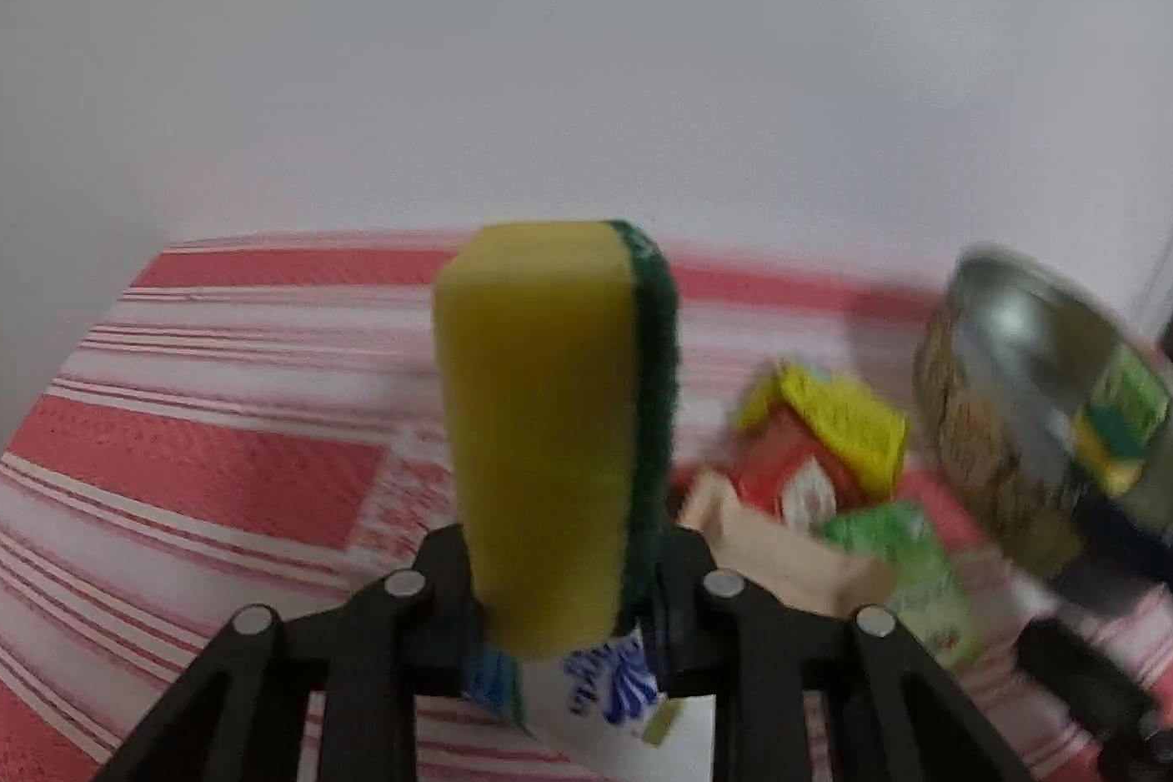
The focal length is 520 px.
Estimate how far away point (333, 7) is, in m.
0.248
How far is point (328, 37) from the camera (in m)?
0.261
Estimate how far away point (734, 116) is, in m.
0.306
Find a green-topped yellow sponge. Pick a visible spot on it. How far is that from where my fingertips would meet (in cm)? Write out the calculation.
Where the fingertips would meet: pixel (564, 497), depth ≈ 13.1 cm
Green-topped yellow sponge: pixel (556, 343), depth ≈ 5.8 cm
Ahead = object depth − fingertip depth = 5.8 − 13.1 = -7.3 cm
Right of the fingertips ≈ -0.1 cm
Down from the fingertips ≈ -3.7 cm
Distance = √(ahead² + right² + down²) = √((-7.3)² + (-0.1)² + (-3.7)²) = 8.2 cm
